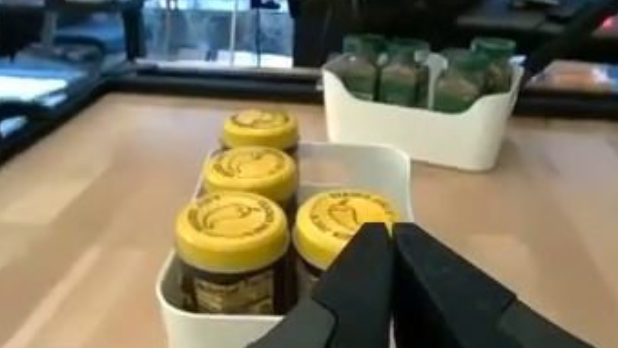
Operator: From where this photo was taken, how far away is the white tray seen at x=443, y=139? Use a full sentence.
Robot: Relative to the camera, the white tray seen at x=443, y=139 sits at a depth of 58.1 cm.
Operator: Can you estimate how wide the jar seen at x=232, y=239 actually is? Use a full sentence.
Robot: A gripper closing on the jar seen at x=232, y=239 needs an opening of about 4.5 cm.
